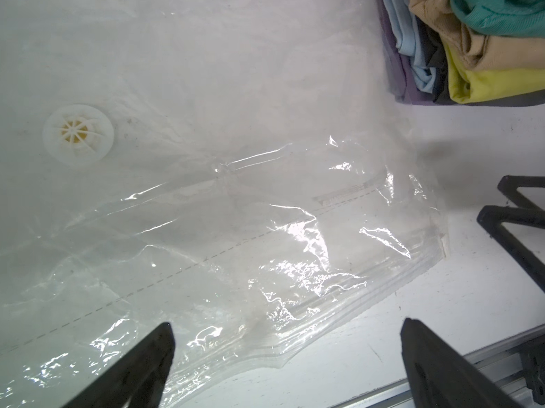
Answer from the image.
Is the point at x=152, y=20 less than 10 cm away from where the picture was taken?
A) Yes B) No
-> B
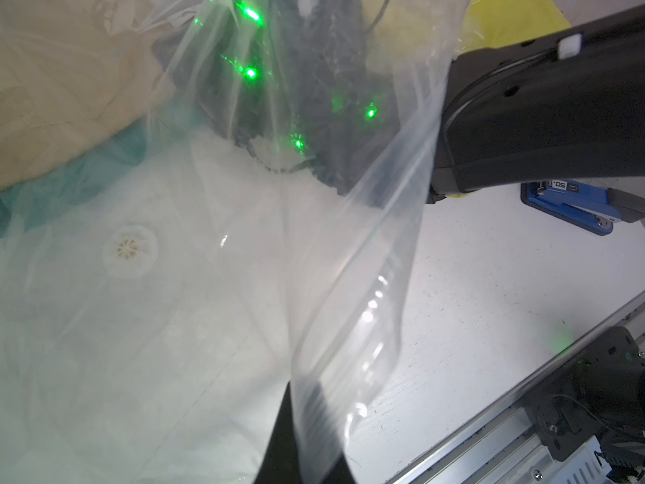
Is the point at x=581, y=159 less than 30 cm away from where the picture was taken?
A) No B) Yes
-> B
